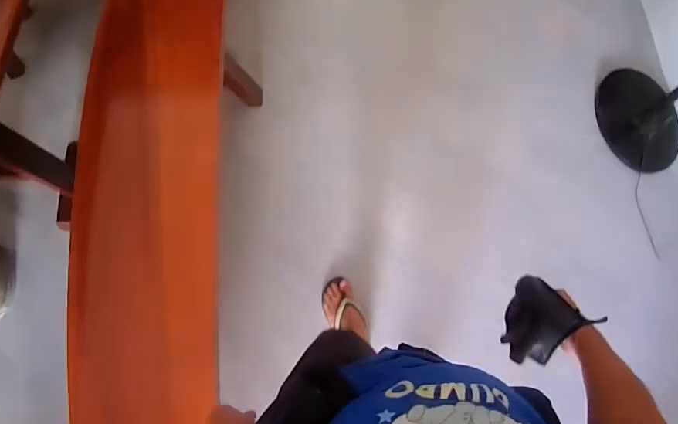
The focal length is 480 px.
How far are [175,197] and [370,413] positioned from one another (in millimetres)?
776

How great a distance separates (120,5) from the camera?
3.671ft

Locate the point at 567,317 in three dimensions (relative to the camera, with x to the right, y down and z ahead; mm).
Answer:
(341, 154, 633)

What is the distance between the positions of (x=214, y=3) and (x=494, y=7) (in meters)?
1.049

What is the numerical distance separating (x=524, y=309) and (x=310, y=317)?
84.3cm

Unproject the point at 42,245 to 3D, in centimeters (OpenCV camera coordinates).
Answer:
(-101.9, 11.8, 141.2)

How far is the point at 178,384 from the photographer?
0.933 meters

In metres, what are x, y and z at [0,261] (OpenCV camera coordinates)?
(-1.257, 0.189, 1.442)

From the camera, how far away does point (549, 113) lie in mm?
1551

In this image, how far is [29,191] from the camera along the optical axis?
1507 millimetres

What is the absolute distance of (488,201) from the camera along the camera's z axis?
1.485m

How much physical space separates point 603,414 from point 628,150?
1.377 m

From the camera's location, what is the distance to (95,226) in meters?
1.014

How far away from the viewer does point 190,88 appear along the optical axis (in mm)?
1066

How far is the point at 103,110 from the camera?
1.076 meters

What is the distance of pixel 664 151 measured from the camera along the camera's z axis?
4.840 feet

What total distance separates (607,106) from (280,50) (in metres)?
1.227
